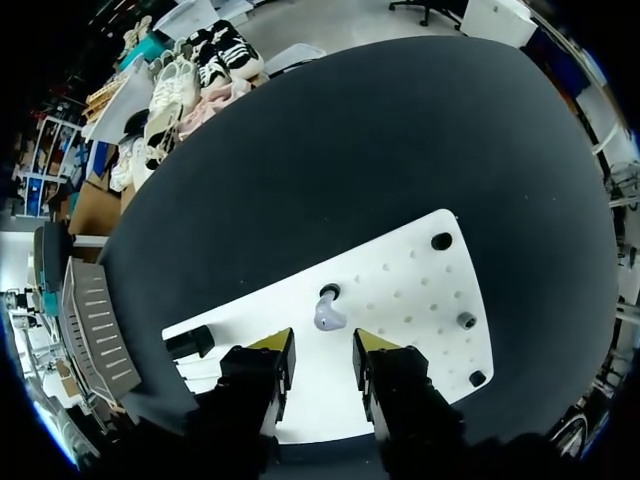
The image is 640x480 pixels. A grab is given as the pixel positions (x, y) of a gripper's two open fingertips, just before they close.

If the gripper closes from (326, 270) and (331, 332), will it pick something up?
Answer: Yes

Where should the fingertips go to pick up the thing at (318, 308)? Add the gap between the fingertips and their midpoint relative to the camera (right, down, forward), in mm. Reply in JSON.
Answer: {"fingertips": [[305, 311], [359, 292]], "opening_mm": 37, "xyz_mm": [4, 33, 131]}

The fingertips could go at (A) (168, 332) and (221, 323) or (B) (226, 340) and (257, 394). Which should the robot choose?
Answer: A

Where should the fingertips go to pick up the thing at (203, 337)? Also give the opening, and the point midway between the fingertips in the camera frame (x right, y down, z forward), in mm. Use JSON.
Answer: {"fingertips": [[186, 317], [205, 361]], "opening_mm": 44, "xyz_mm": [-117, 80, 153]}

